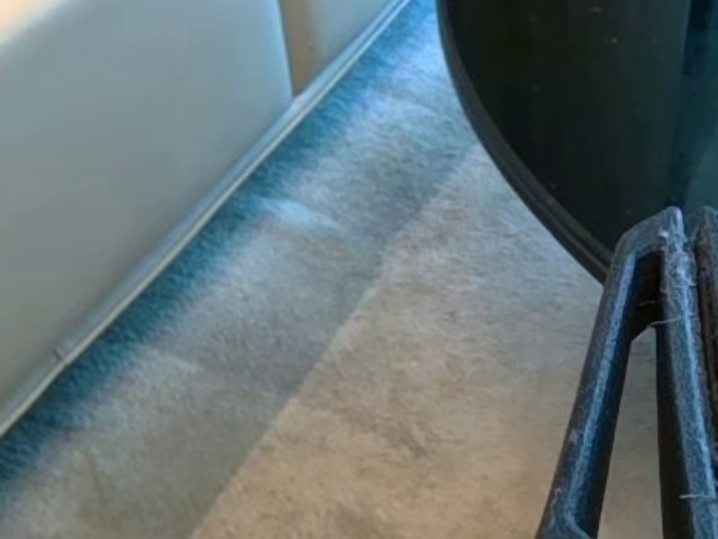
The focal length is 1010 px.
Point [158, 388] and point [538, 73] differ in depth, and the closer of them is point [538, 73].
The straight-line distance between point [158, 388] and point [67, 181] is 11.2 in.
distance from point [213, 338] to point [172, 155] is roughly 8.8 in
